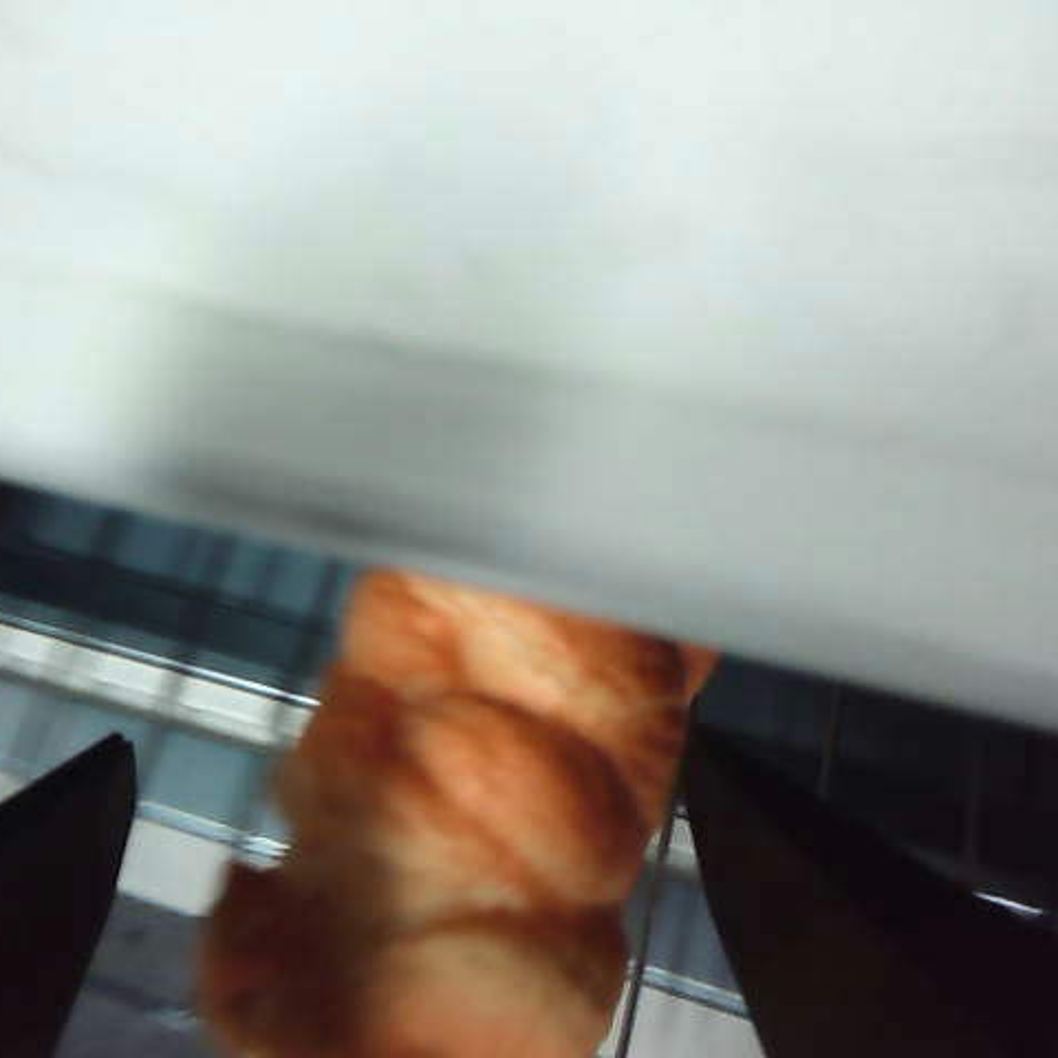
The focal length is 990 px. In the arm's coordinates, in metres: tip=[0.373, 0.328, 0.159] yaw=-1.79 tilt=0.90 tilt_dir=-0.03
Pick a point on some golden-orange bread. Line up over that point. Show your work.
Golden-orange bread: at (470, 787)
Going straight down, the gripper lands at: (415, 764)
Offset right in the picture: about 0.007 m
Offset up in the picture: about -0.005 m
Picture right, in the arm's axes = (cos(yaw), sin(yaw)) = (cos(-1.79), sin(-1.79)) = (-0.217, -0.976)
Picture up, in the arm's axes = (-sin(yaw), cos(yaw)) = (0.976, -0.217)
Move = offset right * picture right + offset up * picture up = 0.007 * (-0.217, -0.976) + (-0.005) * (0.976, -0.217) = (-0.006, -0.006) m
Target = tip + move = (0.373, 0.328) + (-0.006, -0.006) = (0.367, 0.322) m
Distance to move = sqrt((-0.006)^2 + (-0.006)^2) = 0.008 m
Lined up before the move (within 0.02 m)? 0.008 < 0.02, so yes
